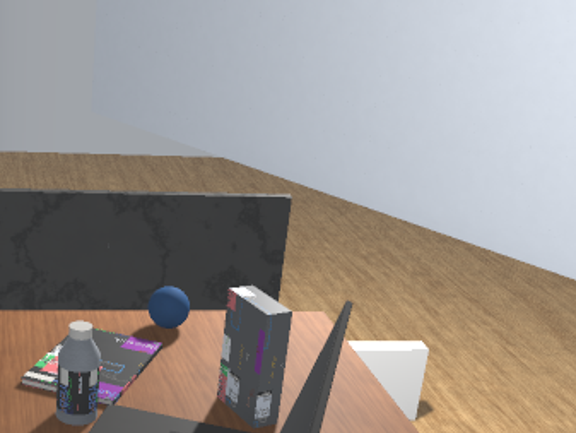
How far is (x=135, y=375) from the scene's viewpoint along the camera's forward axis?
54.37 inches

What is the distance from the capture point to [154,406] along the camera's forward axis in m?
1.317

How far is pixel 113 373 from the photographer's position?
1371mm

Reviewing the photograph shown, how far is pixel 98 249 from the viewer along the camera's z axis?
6.079 feet

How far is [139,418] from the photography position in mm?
1257

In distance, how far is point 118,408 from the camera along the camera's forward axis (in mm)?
1275
